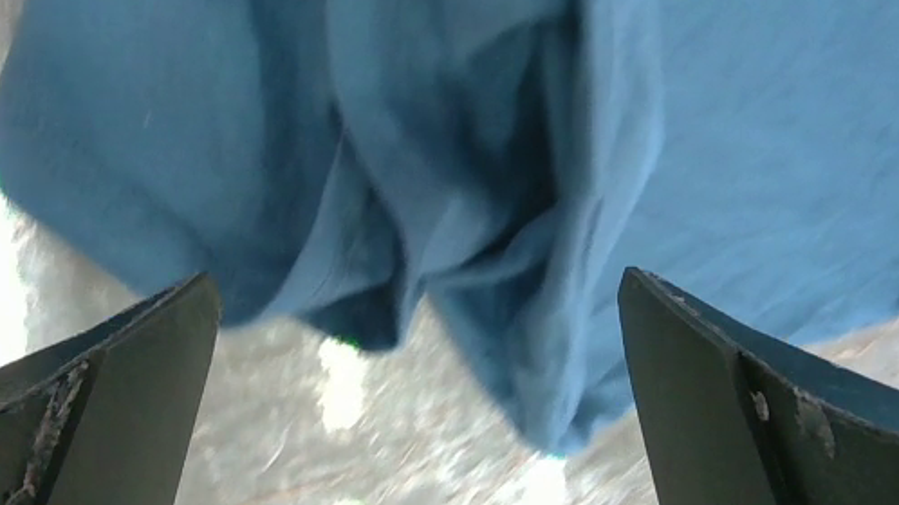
3 centimeters forward along the gripper axis — would that still leave it short of the blue cloth located at (x=482, y=38)? yes
Lateral offset direction of the blue cloth located at (x=482, y=38) relative to the TCP: left or right? Reply in plain English. Measured against the claw, the blue cloth located at (x=482, y=38) lies right.
